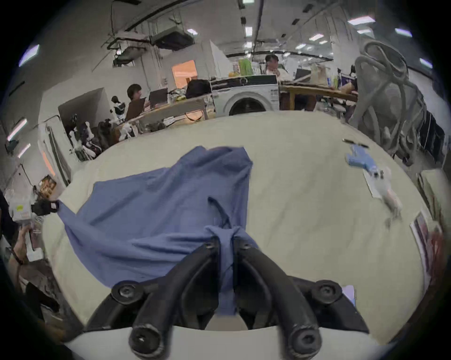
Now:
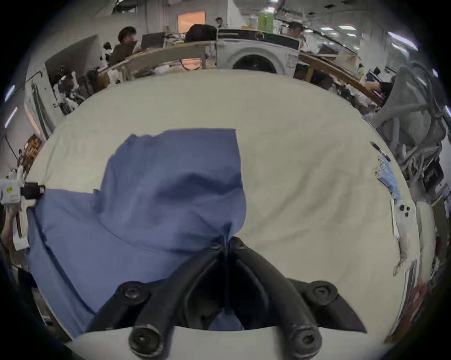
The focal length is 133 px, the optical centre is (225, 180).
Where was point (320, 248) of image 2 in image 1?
[294, 207]
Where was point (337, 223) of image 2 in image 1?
[305, 194]
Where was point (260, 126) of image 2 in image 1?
[251, 155]
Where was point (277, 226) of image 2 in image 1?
[263, 200]
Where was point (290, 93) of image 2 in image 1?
[273, 127]
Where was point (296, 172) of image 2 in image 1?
[273, 174]
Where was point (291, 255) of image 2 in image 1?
[274, 212]
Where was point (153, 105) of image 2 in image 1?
[179, 153]
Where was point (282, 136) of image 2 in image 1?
[264, 158]
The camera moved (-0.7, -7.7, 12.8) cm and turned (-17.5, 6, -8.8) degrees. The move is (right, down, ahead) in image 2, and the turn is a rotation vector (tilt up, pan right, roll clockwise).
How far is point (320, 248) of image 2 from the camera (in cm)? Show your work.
In image 1: (294, 207)
Lens distortion: too large to triangulate
Estimated depth ≈ 10.7 cm
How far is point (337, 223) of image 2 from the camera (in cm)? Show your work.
In image 1: (305, 194)
Lens distortion: too large to triangulate
Estimated depth ≈ 12.0 cm
